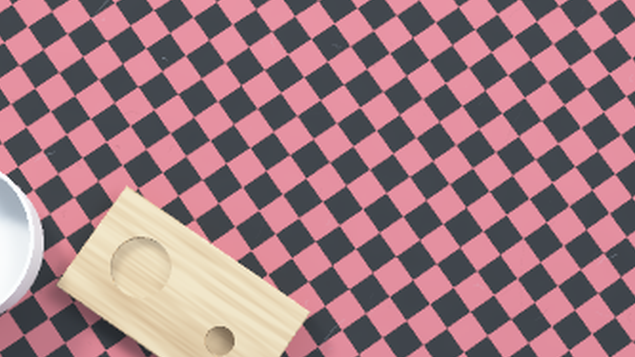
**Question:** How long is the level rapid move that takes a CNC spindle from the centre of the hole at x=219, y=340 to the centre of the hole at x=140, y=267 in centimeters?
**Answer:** ~4.8 centimetres

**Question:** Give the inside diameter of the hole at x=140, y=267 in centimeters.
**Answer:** ~2.7 centimetres

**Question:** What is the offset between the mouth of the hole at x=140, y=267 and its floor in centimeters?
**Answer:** ~0.3 centimetres

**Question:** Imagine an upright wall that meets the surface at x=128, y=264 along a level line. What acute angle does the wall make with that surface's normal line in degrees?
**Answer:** ~0°

